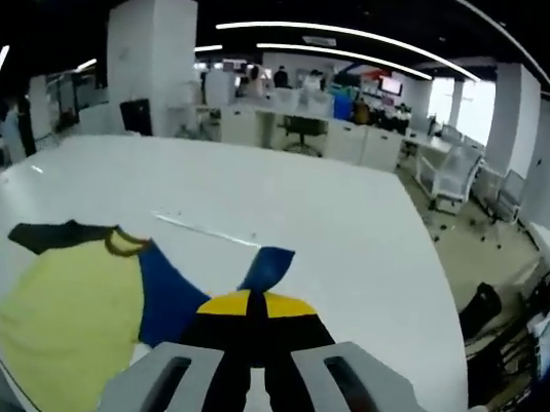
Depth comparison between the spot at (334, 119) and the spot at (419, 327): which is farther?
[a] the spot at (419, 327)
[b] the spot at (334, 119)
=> [b]
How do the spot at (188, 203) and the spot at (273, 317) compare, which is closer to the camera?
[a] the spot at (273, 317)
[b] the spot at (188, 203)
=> [a]
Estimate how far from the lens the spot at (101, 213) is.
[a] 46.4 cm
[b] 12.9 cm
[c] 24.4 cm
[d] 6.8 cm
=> [a]
